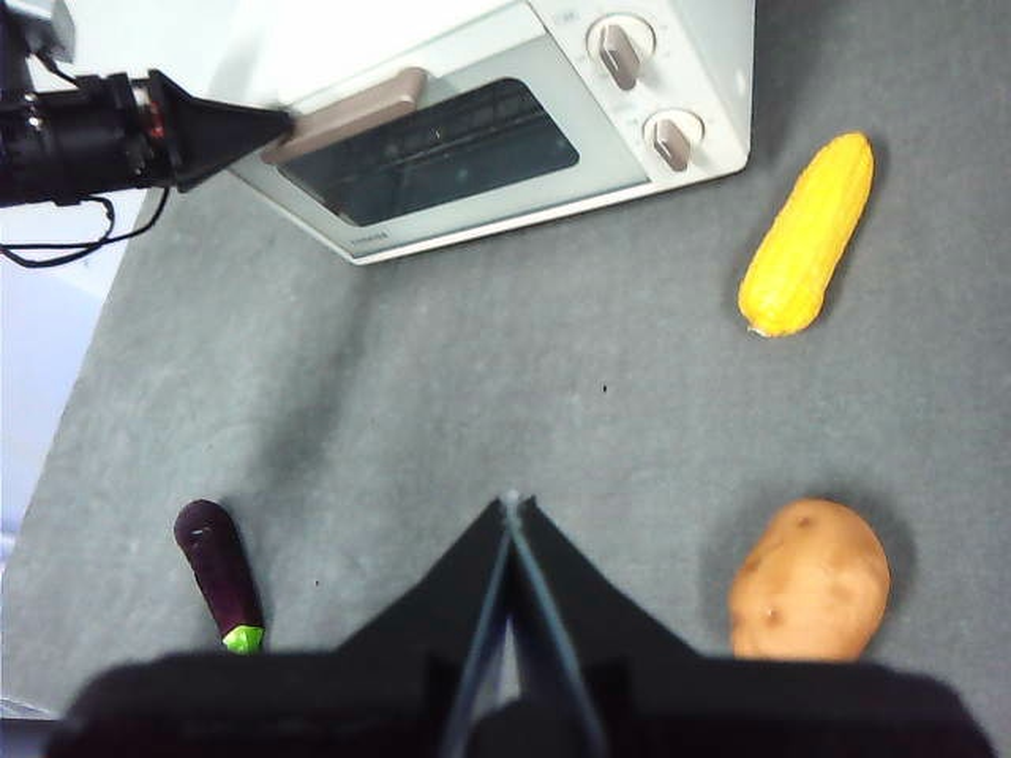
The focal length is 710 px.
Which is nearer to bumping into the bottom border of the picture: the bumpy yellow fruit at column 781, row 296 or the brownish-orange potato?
the brownish-orange potato
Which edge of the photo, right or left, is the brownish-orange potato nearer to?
right
